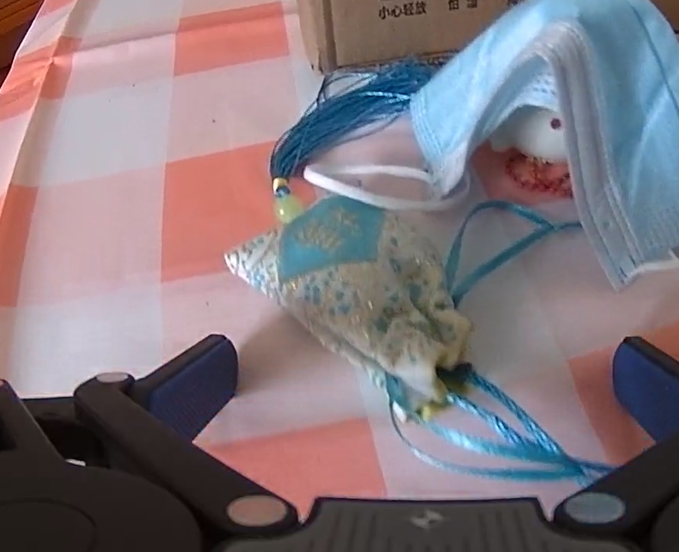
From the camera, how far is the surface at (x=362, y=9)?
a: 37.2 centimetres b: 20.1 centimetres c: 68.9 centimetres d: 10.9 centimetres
b
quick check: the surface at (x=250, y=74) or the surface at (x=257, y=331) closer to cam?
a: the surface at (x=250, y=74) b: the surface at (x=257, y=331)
b
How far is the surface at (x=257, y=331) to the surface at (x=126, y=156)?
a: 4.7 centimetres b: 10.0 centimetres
b
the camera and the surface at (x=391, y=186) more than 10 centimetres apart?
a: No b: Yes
b
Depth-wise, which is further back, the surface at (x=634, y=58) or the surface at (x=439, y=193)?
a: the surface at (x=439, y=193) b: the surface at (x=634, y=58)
a
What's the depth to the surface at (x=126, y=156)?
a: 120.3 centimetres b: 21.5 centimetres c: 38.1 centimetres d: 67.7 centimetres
b
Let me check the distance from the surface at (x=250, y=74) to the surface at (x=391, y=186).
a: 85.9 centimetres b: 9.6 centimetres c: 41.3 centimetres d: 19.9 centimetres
b
